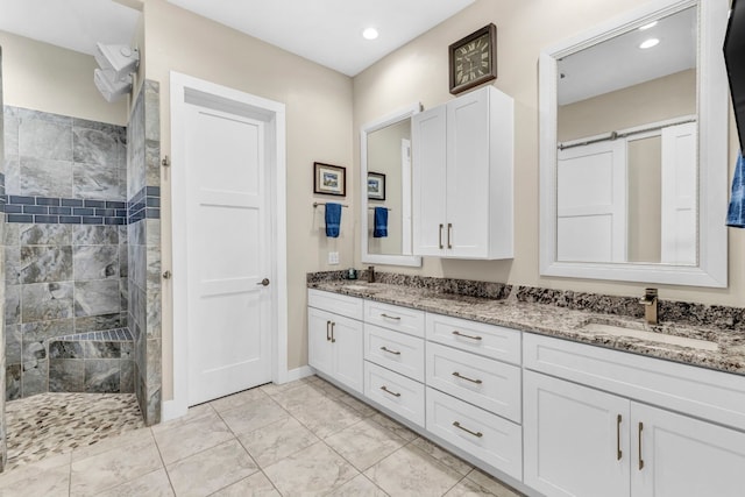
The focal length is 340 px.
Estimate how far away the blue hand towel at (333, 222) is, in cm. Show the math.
Endpoints: (333, 202), (332, 237)
Physical size ≈ 32.6 cm
Size in the image = √((333 - 332)² + (237 - 202)²) = 35 px
Depth = focal length × physical size / size in the image = 340 × 32.6 / 35 = 316.7 cm
